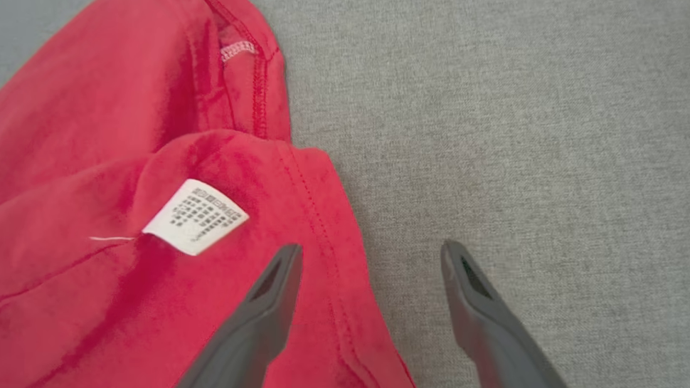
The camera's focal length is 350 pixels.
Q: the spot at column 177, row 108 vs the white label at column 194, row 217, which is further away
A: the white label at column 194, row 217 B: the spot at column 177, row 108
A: B: the spot at column 177, row 108
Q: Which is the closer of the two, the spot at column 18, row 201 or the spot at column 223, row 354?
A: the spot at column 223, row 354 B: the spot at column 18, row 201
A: A: the spot at column 223, row 354
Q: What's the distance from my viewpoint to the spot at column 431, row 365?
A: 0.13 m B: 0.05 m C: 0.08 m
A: A: 0.13 m
